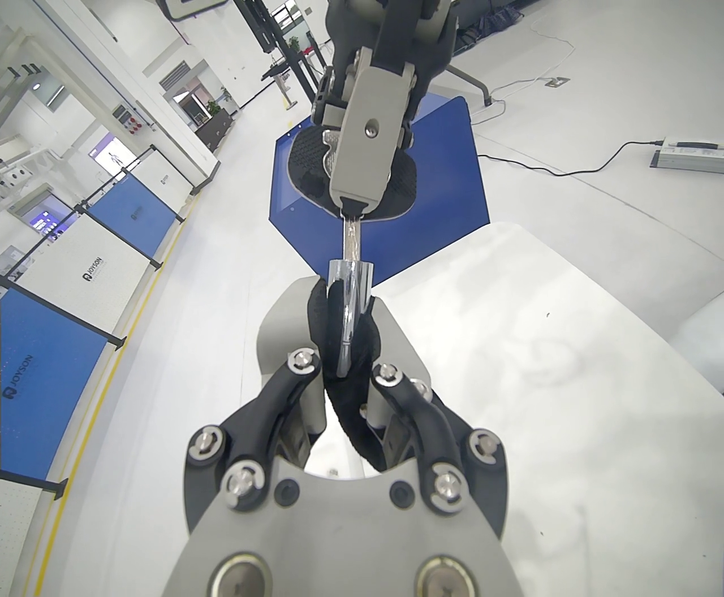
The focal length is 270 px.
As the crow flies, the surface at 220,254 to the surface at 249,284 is three feet.
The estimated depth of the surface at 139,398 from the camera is seven feet.
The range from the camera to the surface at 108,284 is ten feet.
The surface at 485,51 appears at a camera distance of nine feet.
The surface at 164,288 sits eleven feet from the camera.
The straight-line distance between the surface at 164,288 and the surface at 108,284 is two feet.
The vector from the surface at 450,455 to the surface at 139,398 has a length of nine feet.
